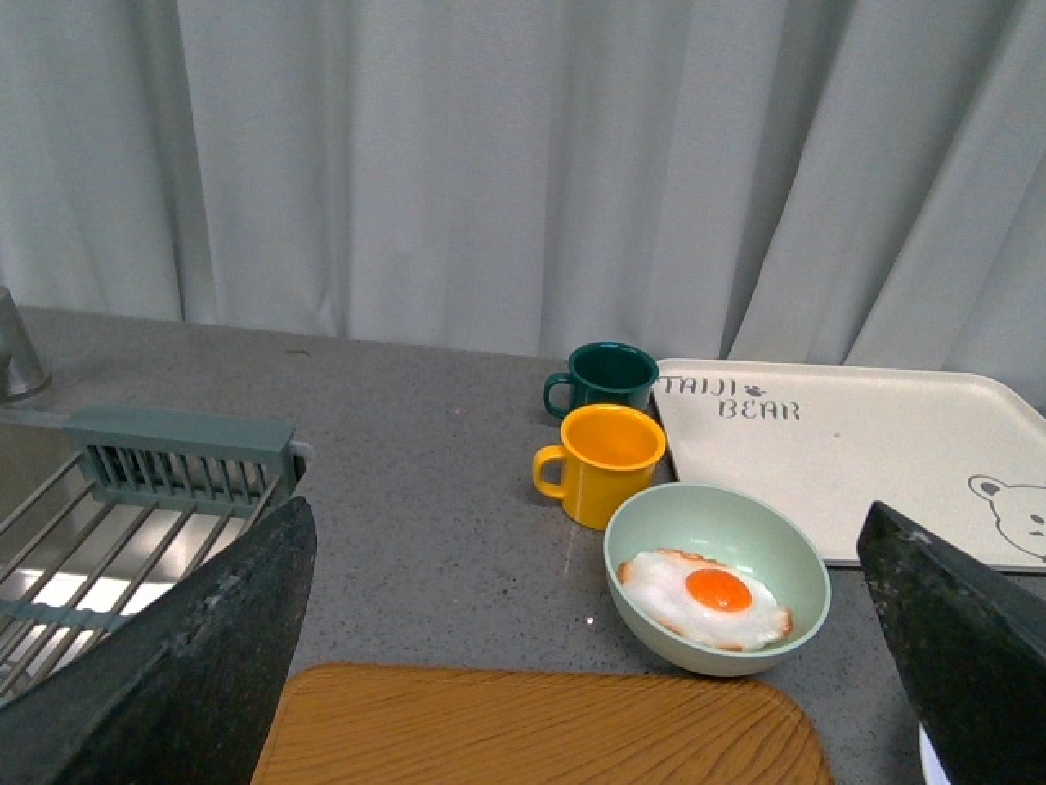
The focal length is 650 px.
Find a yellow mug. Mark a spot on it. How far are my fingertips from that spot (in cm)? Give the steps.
Where the fingertips would meet: pixel (587, 520), depth ≈ 10.2 cm
Yellow mug: pixel (612, 448), depth ≈ 50.5 cm
Ahead = object depth − fingertip depth = 50.5 − 10.2 = 40.3 cm
Right of the fingertips ≈ 5.9 cm
Down from the fingertips ≈ 1.8 cm
Distance = √(ahead² + right² + down²) = √(40.3² + 5.9² + 1.8²) = 40.8 cm
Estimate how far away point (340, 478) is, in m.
0.527
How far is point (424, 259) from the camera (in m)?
0.652
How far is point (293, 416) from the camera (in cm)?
59.6
